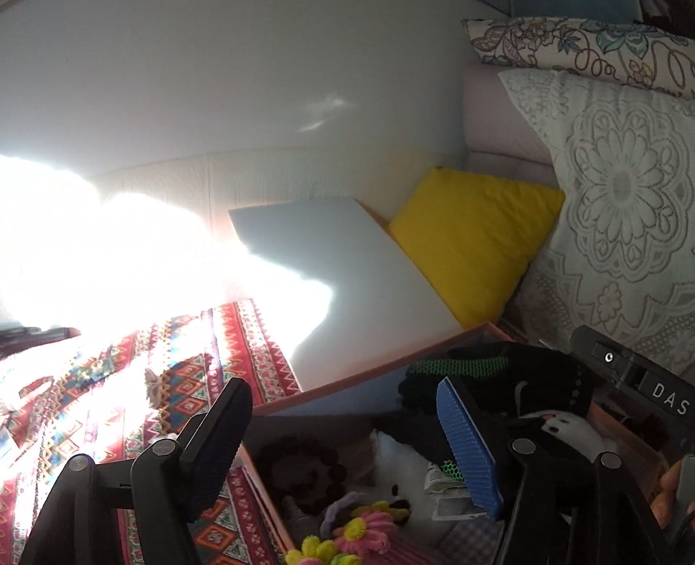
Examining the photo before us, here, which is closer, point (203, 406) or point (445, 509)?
point (445, 509)

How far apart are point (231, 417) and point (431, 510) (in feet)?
0.511

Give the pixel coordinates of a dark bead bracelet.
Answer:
[300,473]

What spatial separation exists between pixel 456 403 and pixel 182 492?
92 millimetres

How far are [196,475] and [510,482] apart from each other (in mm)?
84

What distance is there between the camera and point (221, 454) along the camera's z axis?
0.223 feet

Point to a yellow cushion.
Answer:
(473,239)

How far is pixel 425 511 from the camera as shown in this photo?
0.452 ft

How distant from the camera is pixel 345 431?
24.4 centimetres

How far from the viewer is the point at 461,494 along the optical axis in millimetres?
135

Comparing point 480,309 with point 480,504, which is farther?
point 480,309

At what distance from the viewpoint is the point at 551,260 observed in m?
0.361

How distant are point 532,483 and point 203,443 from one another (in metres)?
0.090

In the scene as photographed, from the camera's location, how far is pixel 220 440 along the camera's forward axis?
7.0cm

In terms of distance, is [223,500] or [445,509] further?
[223,500]

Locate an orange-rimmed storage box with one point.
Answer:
(329, 386)

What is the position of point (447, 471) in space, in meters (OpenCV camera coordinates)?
(0.069, 0.126, 0.149)

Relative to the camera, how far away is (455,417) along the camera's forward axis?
8.4cm

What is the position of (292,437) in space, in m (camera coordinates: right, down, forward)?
(-0.050, 0.138, 0.225)

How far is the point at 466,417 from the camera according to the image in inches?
3.08

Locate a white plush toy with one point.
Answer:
[564, 427]
